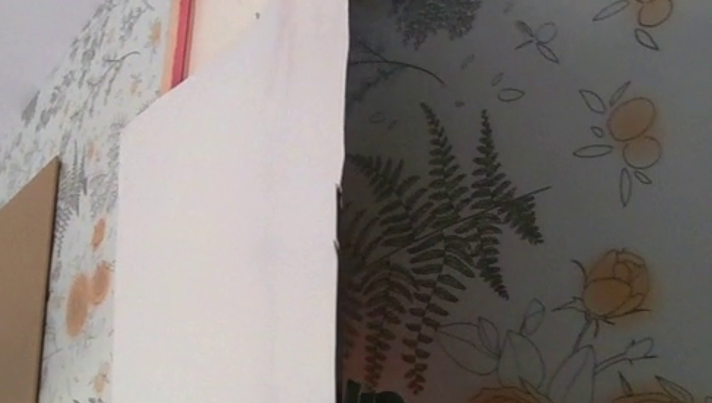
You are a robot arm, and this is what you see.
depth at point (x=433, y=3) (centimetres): 23.5
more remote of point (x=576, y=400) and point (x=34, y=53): point (x=34, y=53)
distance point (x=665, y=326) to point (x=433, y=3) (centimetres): 13.9
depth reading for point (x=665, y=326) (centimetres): 15.5
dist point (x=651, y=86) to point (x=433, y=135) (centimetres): 7.4
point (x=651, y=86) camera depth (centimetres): 16.9
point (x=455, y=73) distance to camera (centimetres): 22.1
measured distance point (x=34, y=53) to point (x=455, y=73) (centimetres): 51.2
